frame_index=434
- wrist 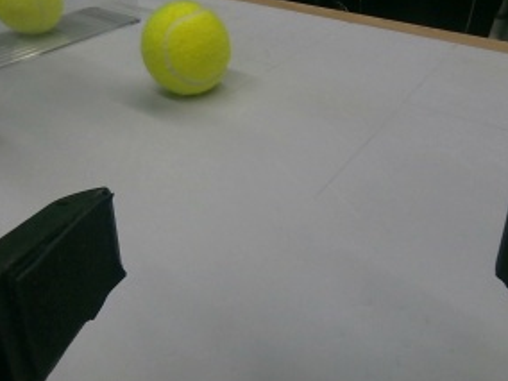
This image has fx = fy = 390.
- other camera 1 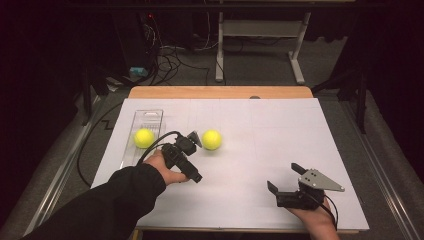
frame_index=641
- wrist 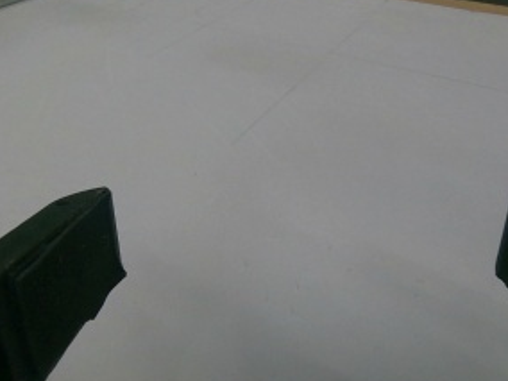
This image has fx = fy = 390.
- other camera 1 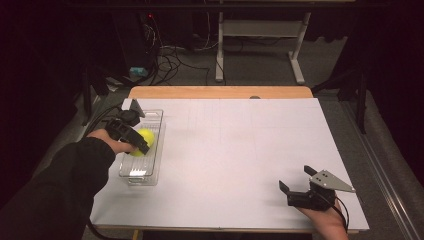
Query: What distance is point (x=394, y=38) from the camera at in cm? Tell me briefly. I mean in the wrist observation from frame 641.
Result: Measured from the camera, point (x=394, y=38) is 30.9 centimeters away.
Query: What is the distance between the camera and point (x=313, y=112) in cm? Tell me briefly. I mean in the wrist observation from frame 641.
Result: Point (x=313, y=112) lies at roughly 23.4 centimeters from the camera.
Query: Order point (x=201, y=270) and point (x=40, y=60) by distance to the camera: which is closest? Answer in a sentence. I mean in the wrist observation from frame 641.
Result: For point (x=201, y=270) versus point (x=40, y=60), closer to the camera is point (x=201, y=270).
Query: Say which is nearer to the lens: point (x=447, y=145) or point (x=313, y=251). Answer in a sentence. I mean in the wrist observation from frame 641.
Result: Weighing point (x=447, y=145) against point (x=313, y=251) for camera distance, the nearer is point (x=313, y=251).
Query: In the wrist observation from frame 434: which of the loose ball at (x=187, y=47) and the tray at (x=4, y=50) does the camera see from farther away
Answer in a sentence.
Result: Out of the loose ball at (x=187, y=47) and the tray at (x=4, y=50), the one further from the camera is the tray.
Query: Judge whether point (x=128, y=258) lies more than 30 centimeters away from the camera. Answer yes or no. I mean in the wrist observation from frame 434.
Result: No.
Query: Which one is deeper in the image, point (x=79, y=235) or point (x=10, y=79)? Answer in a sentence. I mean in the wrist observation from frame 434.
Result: Ranking point (x=10, y=79) and point (x=79, y=235) by depth, the farther comes out as point (x=10, y=79).
